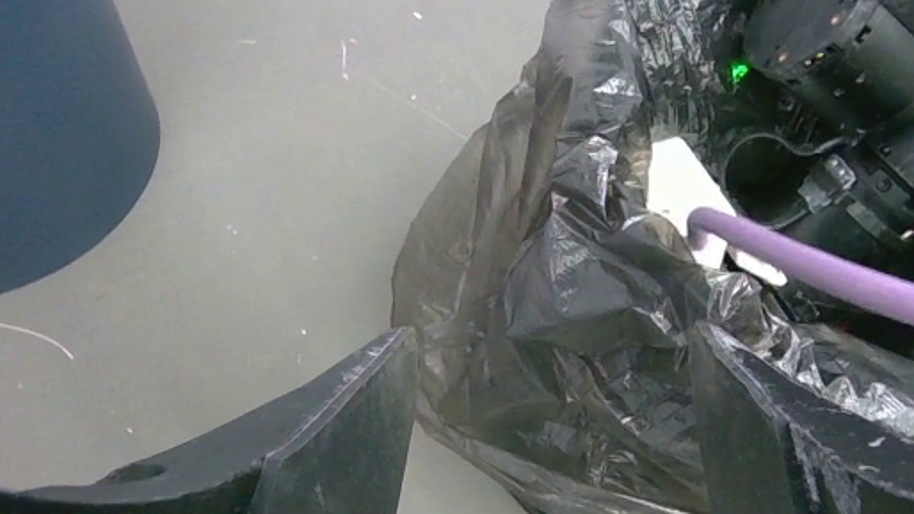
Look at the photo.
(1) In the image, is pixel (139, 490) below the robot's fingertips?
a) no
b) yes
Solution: b
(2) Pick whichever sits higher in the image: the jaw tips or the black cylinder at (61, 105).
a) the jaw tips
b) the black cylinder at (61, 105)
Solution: b
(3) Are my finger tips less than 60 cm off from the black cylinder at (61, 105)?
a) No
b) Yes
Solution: b
